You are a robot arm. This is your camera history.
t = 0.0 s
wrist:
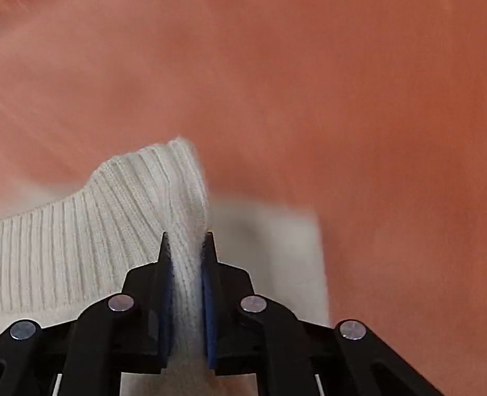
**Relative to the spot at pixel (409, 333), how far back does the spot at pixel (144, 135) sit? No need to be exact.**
9 centimeters

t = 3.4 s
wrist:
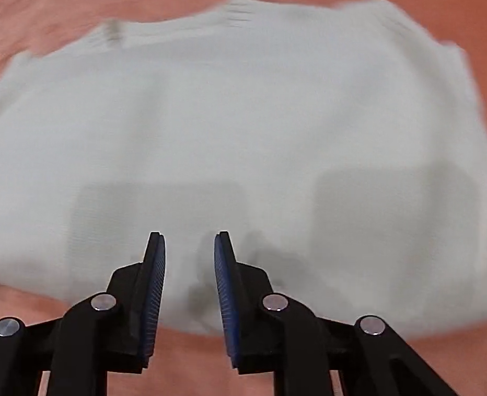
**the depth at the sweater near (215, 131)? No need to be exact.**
19 centimeters

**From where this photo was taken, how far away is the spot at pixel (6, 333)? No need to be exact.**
6 centimeters

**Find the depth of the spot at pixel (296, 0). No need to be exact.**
29 centimeters

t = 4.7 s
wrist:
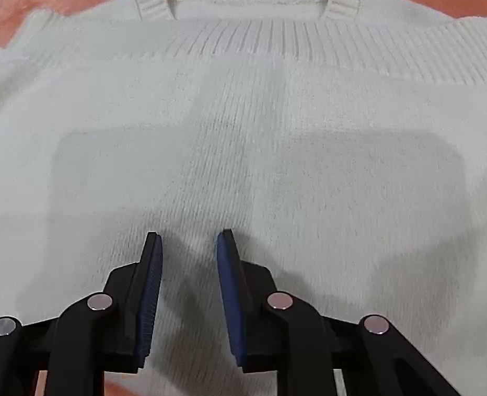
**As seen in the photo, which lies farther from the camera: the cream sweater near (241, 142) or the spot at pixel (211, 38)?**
the spot at pixel (211, 38)

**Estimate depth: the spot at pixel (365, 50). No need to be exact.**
18 centimeters

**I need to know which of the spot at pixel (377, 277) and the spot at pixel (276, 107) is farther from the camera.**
the spot at pixel (276, 107)

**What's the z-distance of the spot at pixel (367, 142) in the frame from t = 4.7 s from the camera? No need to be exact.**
15 centimeters

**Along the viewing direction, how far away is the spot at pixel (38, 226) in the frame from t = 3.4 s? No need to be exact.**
17 centimeters

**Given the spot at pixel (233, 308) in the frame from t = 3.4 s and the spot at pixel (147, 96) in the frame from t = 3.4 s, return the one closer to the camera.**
the spot at pixel (233, 308) in the frame from t = 3.4 s

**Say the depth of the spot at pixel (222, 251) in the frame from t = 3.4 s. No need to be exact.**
11 centimeters

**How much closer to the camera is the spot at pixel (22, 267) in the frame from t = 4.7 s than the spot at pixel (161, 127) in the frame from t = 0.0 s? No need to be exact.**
9 centimeters

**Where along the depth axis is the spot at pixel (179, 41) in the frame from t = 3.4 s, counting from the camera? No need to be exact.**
26 centimeters

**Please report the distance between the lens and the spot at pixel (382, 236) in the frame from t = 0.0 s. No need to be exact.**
16 centimeters

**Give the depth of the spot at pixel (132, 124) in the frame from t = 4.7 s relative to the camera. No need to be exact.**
16 centimeters

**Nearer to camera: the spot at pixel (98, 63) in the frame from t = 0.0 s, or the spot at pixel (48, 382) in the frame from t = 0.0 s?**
the spot at pixel (48, 382) in the frame from t = 0.0 s

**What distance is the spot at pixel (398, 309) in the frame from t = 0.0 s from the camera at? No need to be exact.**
14 centimeters

